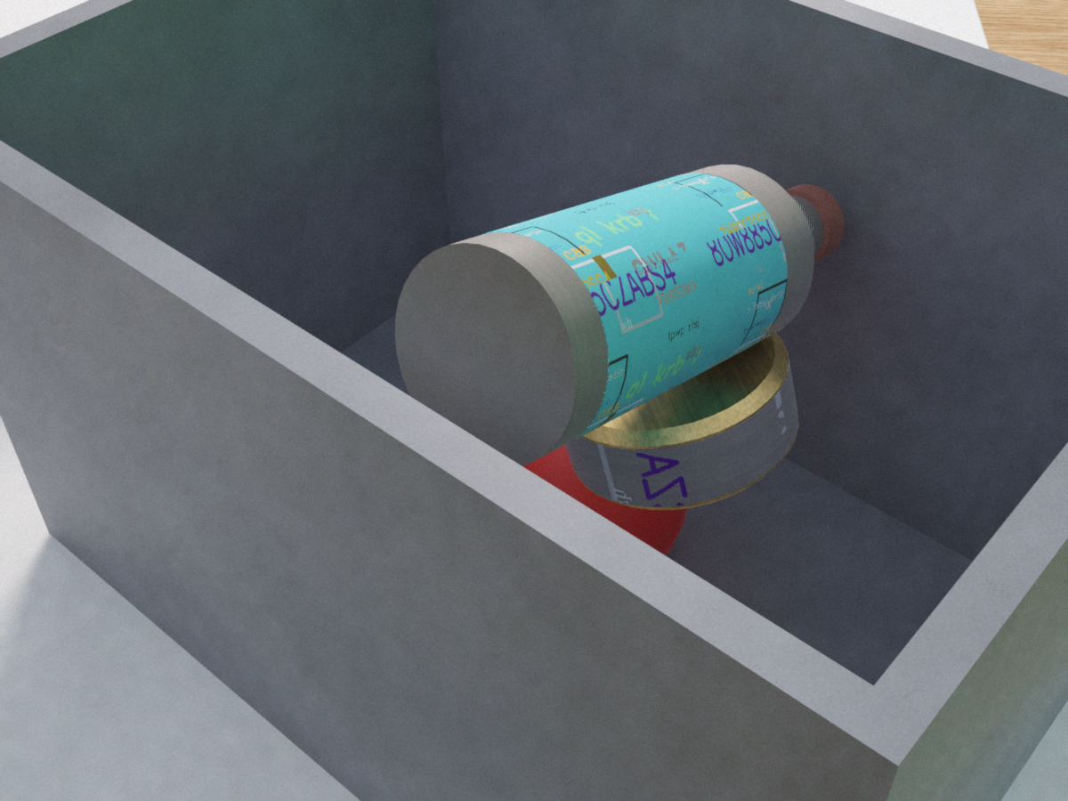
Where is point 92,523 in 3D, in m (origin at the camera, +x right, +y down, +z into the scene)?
(-0.178, 0.050, 0.522)

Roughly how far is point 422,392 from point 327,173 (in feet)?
0.828

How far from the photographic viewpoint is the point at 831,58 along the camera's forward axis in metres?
0.467

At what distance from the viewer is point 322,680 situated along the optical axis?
1.432ft

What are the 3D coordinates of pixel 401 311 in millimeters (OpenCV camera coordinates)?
(-37, -25, 365)

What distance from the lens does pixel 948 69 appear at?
1.438 ft

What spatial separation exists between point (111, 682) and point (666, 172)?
0.310 metres

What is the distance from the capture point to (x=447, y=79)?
2.026 feet

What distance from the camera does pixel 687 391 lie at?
446 millimetres

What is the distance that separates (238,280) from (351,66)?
0.352ft

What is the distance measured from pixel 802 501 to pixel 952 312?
4.93 inches

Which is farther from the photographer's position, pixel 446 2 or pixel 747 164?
pixel 446 2

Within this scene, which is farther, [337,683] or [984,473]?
[984,473]

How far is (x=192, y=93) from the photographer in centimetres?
51.3

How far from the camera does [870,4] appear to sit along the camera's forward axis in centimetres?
92.9

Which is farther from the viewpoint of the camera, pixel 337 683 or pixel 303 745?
pixel 303 745

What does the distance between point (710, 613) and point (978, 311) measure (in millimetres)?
262

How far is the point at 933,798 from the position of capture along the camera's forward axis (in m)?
0.310

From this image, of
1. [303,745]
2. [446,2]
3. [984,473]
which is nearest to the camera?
[303,745]

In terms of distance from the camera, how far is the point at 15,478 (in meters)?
0.602

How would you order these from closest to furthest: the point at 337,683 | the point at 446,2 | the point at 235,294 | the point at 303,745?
the point at 235,294, the point at 337,683, the point at 303,745, the point at 446,2

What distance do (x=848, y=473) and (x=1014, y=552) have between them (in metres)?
0.301

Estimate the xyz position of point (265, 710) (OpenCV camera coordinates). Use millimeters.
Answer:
(-103, 119, 500)
